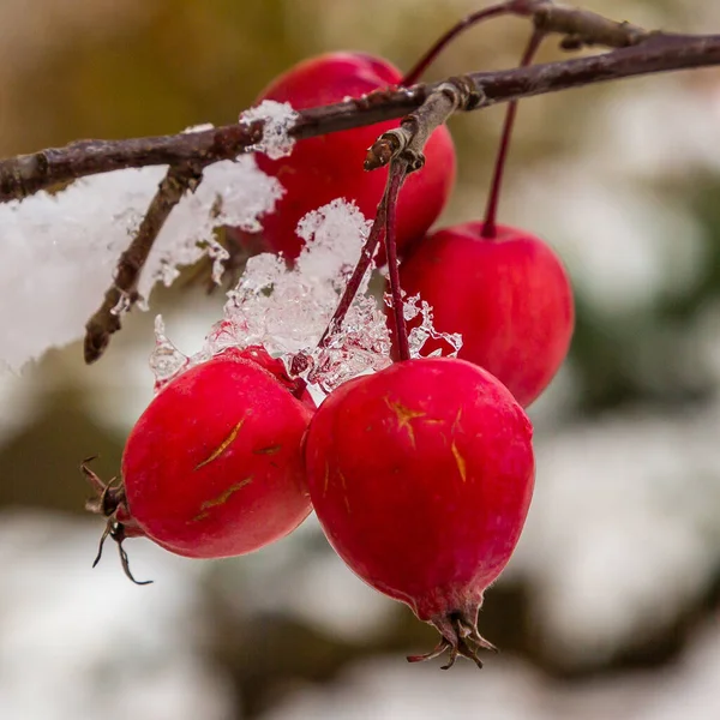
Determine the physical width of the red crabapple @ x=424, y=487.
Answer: 0.7 inches
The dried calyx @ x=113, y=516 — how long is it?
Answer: 0.5 inches
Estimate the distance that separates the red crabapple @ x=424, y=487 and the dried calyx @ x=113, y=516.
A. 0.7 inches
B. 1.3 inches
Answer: B
